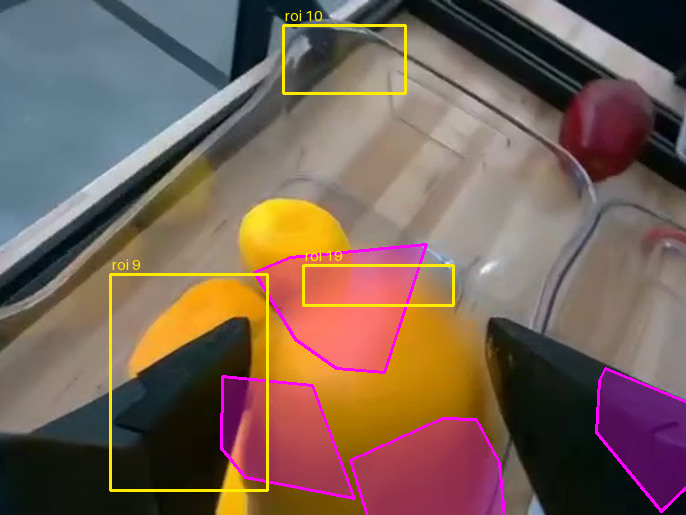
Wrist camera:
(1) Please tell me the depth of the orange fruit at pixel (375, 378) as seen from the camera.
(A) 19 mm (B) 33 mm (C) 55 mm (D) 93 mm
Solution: D
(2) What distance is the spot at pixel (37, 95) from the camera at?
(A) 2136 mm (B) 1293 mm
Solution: B
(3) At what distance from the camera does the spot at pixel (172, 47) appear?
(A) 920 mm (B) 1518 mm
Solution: B
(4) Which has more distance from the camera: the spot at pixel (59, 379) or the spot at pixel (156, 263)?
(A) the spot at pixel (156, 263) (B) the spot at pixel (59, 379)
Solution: A
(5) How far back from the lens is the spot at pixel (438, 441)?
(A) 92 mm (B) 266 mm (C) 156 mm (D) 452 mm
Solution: A
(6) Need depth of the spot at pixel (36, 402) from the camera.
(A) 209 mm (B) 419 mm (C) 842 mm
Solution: A
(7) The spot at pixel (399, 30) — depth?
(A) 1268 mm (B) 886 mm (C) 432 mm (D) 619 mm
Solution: C
